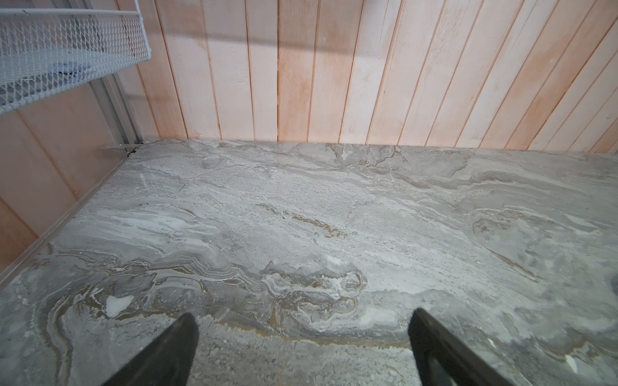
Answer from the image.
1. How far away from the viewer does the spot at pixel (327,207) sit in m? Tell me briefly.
About 0.301 metres from the camera.
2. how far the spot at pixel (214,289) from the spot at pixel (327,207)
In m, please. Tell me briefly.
Around 0.167 metres, point to point.
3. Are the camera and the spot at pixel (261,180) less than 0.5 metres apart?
Yes.
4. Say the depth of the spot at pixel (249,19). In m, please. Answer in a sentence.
The spot at pixel (249,19) sits about 0.356 metres away.
